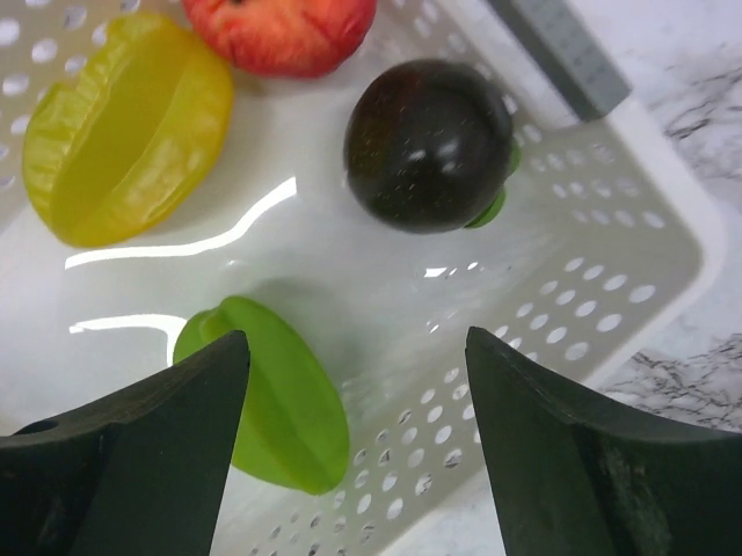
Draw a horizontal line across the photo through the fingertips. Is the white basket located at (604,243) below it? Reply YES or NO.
NO.
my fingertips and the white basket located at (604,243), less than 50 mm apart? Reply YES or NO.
NO.
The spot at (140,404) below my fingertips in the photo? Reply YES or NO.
YES.
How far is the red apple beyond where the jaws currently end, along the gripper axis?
Around 71 mm.
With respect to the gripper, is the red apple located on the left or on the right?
Left.
